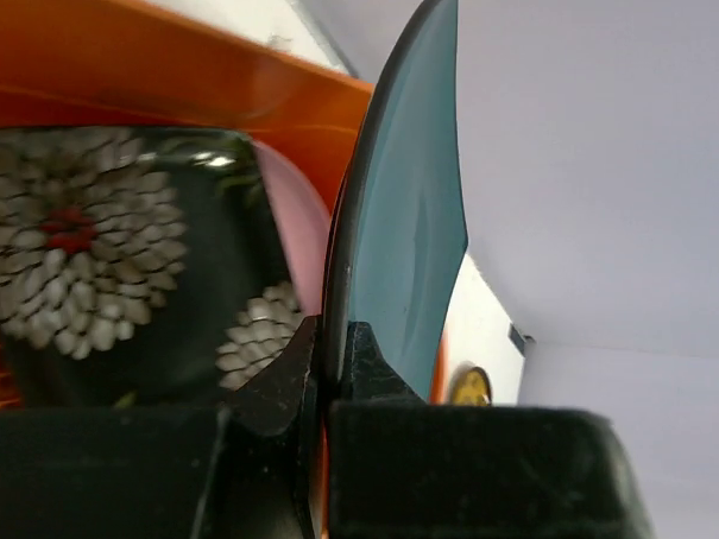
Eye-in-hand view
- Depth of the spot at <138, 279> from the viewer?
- 11.2 inches.
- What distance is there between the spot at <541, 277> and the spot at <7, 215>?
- 31.5 inches.
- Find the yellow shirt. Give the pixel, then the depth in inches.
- Yellow shirt not found.
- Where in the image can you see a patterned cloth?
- Can't see any patterned cloth.
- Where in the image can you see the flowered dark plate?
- <107, 261>
